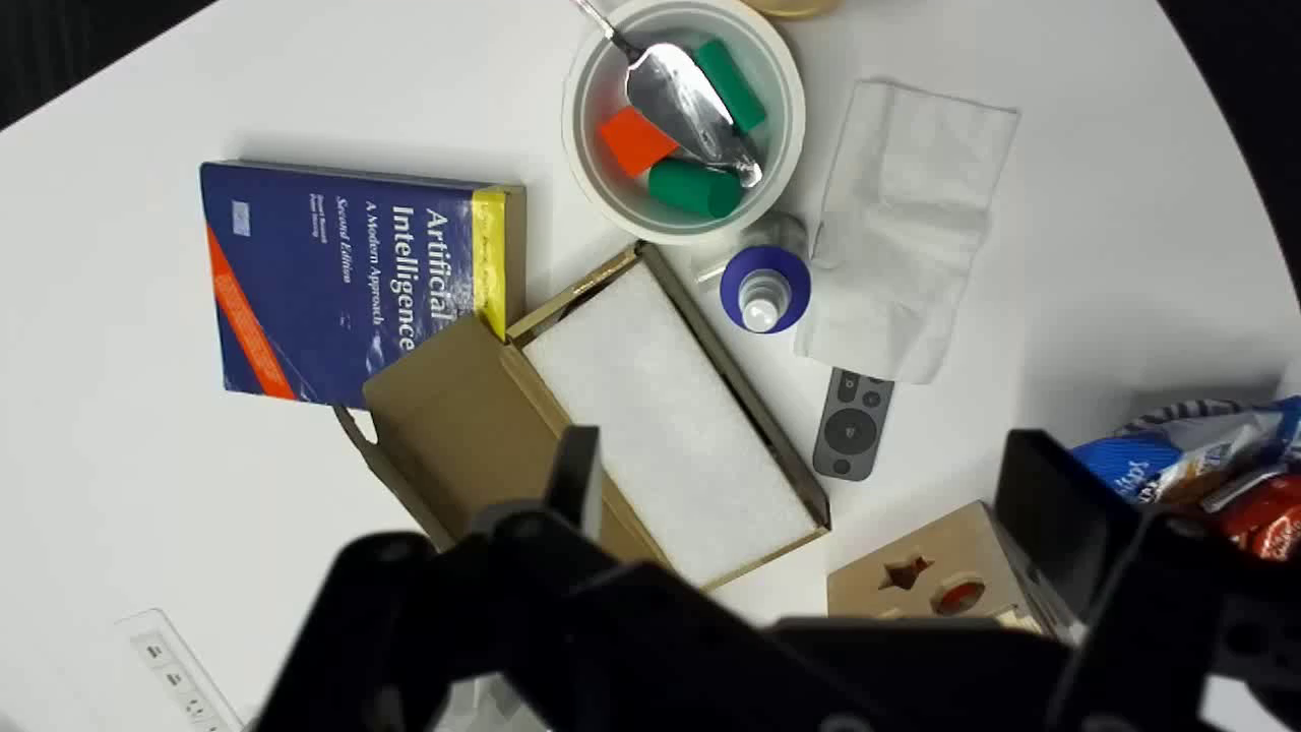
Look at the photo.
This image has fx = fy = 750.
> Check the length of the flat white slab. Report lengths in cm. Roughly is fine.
The longest visible dimension of the flat white slab is 24 cm.
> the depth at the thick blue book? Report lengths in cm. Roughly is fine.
Measured from the camera, the thick blue book is 57 cm away.
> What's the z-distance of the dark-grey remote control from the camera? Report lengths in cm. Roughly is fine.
The image puts the dark-grey remote control at a depth of 57 cm.
